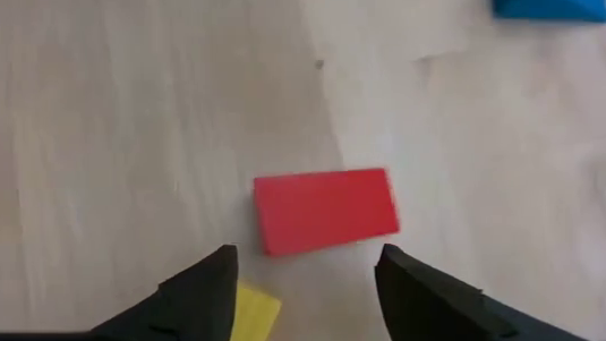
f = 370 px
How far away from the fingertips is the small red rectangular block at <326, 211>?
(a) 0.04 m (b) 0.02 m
(a)
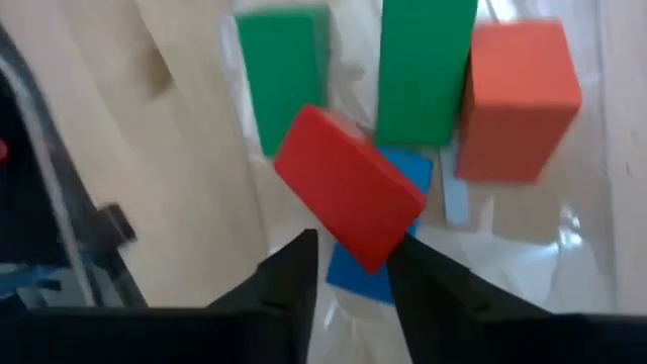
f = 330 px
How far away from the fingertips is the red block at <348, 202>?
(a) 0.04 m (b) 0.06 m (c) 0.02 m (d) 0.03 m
(c)
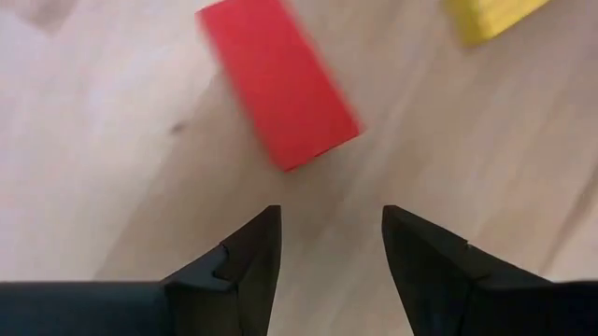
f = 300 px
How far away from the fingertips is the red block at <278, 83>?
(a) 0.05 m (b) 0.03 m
(a)
